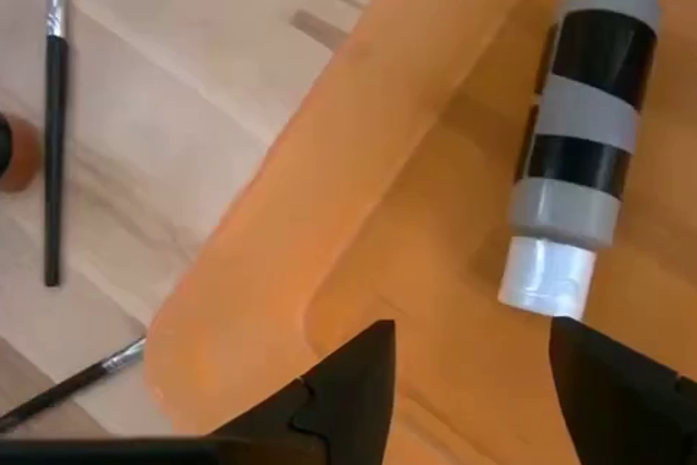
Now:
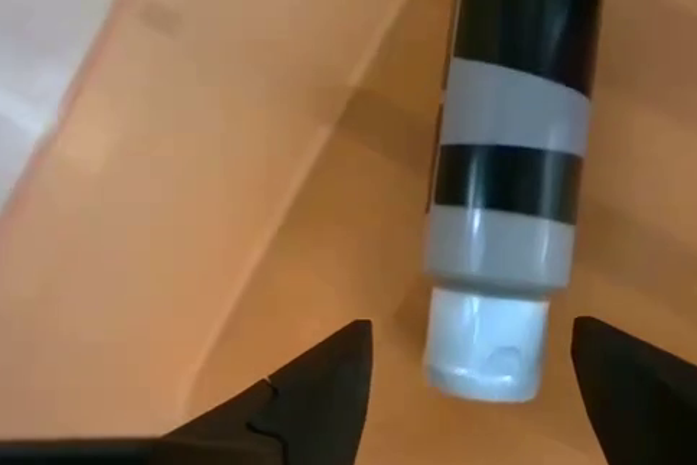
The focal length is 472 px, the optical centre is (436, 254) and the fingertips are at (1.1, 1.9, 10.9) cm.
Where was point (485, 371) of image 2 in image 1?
[549, 294]
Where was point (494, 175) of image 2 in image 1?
[564, 158]
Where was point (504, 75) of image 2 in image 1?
[583, 89]
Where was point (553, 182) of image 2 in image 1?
[608, 167]
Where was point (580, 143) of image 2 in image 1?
[630, 144]
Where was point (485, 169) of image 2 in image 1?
[559, 154]
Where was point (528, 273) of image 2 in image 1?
[585, 229]
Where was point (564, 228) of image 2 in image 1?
[613, 201]
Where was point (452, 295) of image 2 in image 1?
[527, 239]
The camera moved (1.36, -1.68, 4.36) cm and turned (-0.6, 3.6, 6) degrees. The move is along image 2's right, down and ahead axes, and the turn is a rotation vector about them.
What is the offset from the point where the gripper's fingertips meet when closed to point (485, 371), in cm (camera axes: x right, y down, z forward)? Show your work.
Same point in image 1: (549, 294)
Lens distortion: small
With the camera's turn undone = (549, 294) rotated by (0.6, -3.6, -6) degrees = (521, 278)
Shift in y = 278 - 371 = -93 px
Pixels from centre = 278 - 254 = 24 px
Depth = (focal length * move down - pixels from centre * move ahead) / shift = (472 * (-1.68) - 24 * 4.36) / (-93) = (-792.96 - 104.64) / (-93) = -897.6 / (-93) = 9.7 cm
Right of the camera = (x - centre x) * depth / focal length = (485 - 436) * 9.7 / 472 = 1.0 cm
Down from the camera = (y - centre y) * depth / focal length = (371 - 254) * 9.7 / 472 = 2.4 cm
From the fingertips = (right, down, depth) - fingertips = (1.0, 2.4, 9.7) - (1.1, 1.9, 10.9) = (-0.1, 0.5, -1.2) cm
Between the fingers? yes
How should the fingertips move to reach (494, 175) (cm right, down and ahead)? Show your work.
Same point in image 1: (564, 158)
Lens distortion: small
With the camera's turn undone = (564, 158) rotated by (0.6, -3.6, -6) degrees = (522, 143)
Shift in y = 143 - 175 = -32 px
Pixels from centre = 143 - 254 = -111 px
Depth = (focal length * move down - pixels from centre * move ahead) / shift = (472 * (-1.68) - (-111) * 4.36) / (-32) = (-792.96 - (-483.96)) / (-32) = -309 / (-32) = 9.7 cm
Right of the camera = (x - centre x) * depth / focal length = (494 - 436) * 9.7 / 472 = 1.2 cm
Down from the camera = (y - centre y) * depth / focal length = (175 - 254) * 9.7 / 472 = -1.6 cm
From the fingertips = (right, down, depth) - fingertips = (1.2, -1.6, 9.7) - (1.1, 1.9, 10.9) = (0.1, -3.5, -1.2) cm
Between the fingers? no
